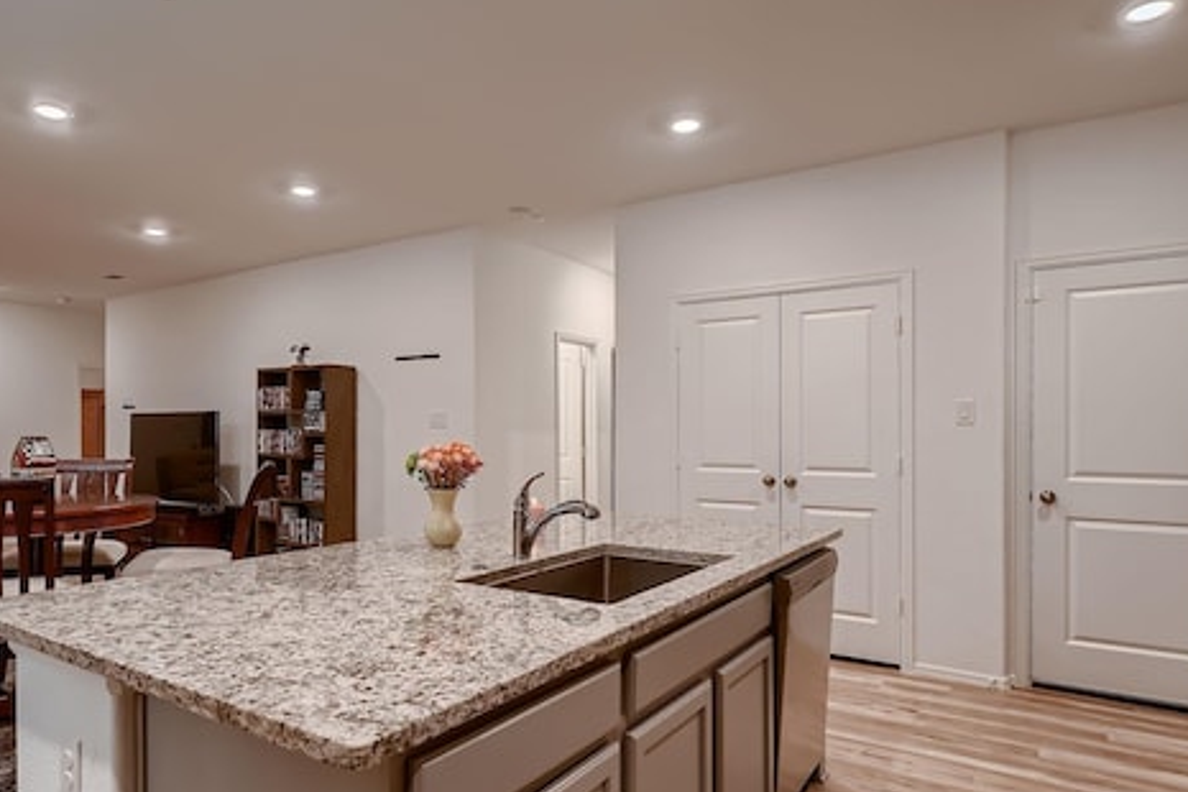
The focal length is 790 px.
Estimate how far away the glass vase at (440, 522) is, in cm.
234.2
